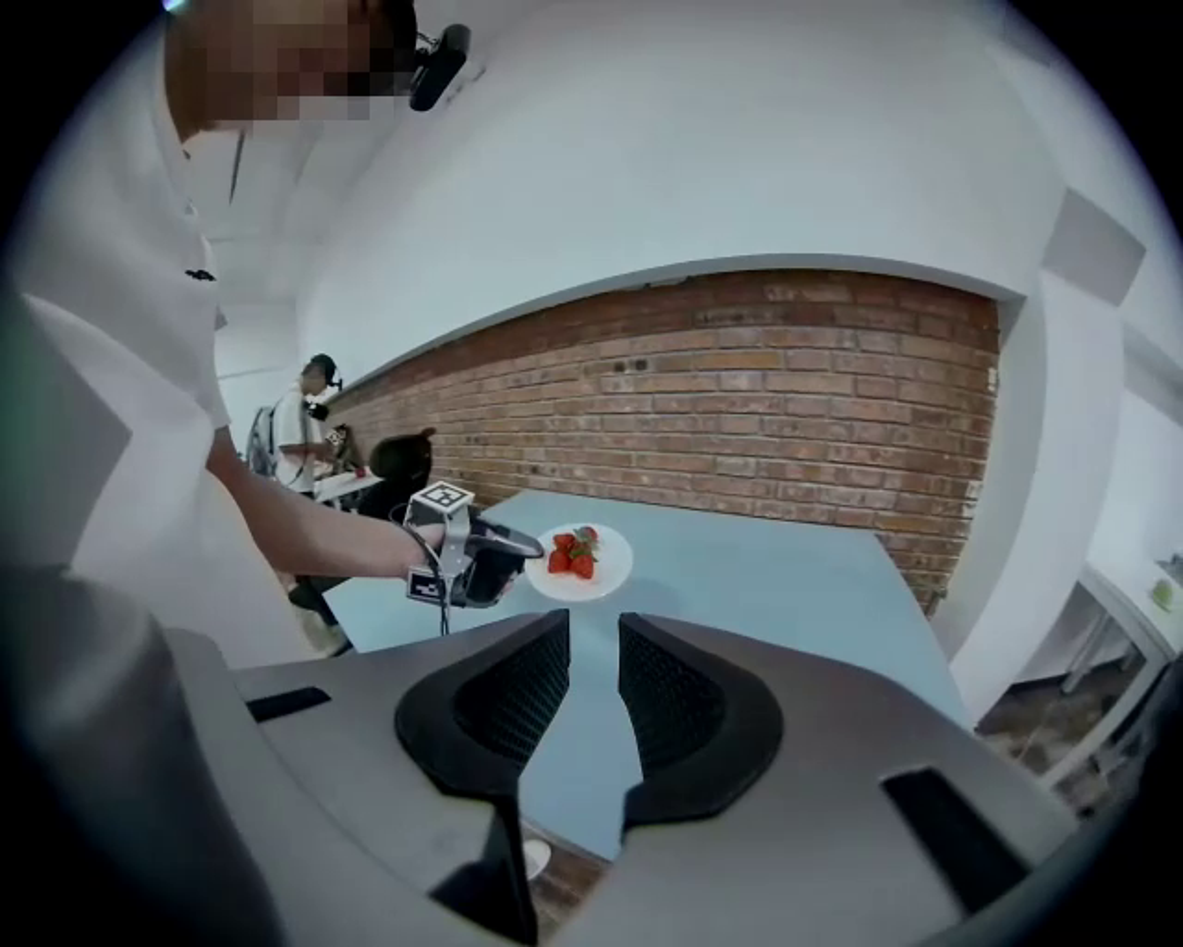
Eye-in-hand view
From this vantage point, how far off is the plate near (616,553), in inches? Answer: It's 16.0 inches away.
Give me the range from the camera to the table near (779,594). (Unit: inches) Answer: Around 17.8 inches.
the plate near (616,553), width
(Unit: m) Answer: 0.153 meters, roughly.
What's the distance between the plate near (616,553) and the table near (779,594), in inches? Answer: I'd say 13.3 inches.
